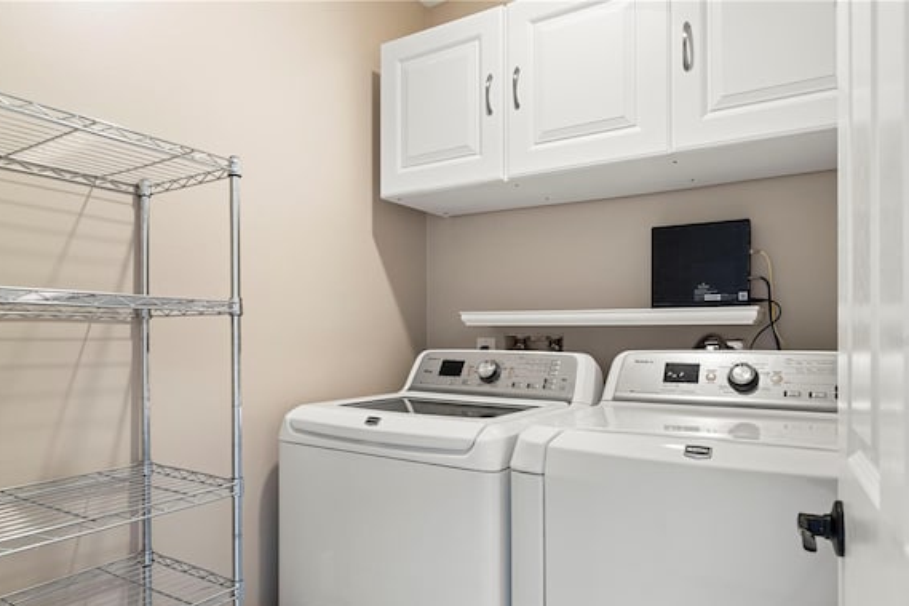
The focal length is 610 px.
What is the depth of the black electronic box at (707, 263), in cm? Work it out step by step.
Endpoints: (650, 263), (751, 263)
Real size ≈ 32.1 cm
Size in pixels = 751 − 650 = 101 px
Distance = focal length × real size ÷ size in pixels = 610 × 32.1 ÷ 101 = 193.9 cm
